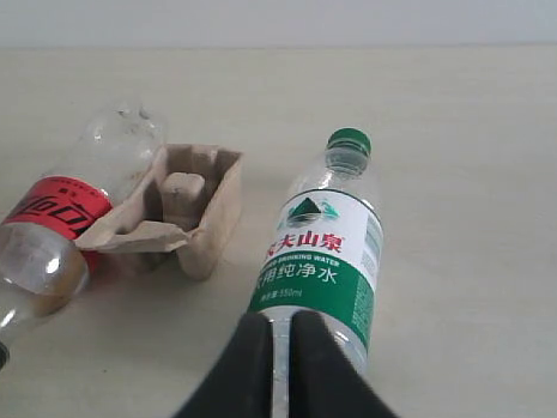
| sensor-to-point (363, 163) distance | 40.9 centimeters |
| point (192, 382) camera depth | 31.7 centimeters |
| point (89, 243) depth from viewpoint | 33.7 centimeters |
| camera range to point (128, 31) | 68.2 centimeters |
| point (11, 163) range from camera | 50.1 centimeters |
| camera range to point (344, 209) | 33.0 centimeters |
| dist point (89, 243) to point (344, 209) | 14.5 centimeters |
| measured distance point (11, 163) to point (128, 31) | 25.1 centimeters |
